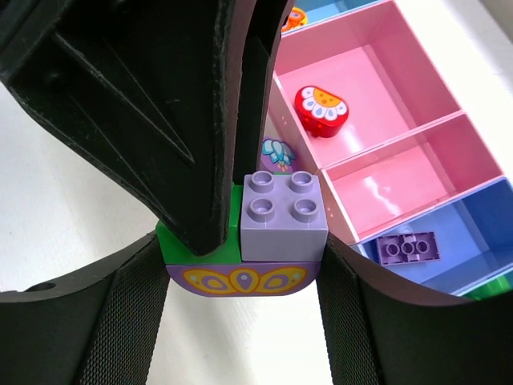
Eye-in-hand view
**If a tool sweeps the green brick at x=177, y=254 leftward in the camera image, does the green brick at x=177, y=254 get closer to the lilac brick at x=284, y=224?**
No.

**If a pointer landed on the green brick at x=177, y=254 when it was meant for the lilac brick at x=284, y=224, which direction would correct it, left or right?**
Right.

